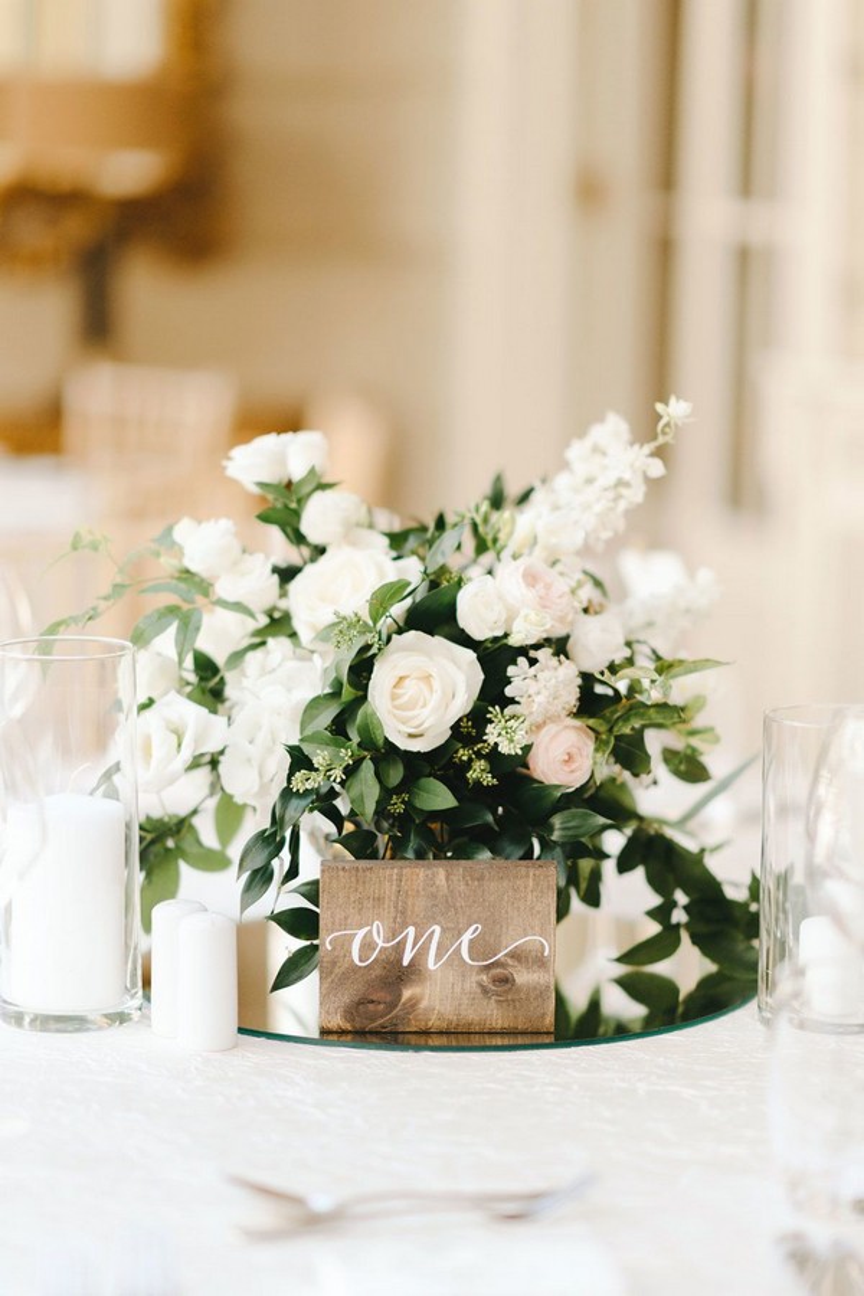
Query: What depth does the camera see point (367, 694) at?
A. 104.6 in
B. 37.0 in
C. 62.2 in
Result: C
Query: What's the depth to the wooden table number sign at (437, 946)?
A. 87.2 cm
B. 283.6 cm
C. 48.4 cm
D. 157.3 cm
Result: D
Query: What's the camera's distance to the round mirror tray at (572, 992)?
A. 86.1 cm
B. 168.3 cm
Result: B
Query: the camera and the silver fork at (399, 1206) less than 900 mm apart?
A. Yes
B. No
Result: B
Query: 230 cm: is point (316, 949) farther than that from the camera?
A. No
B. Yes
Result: A
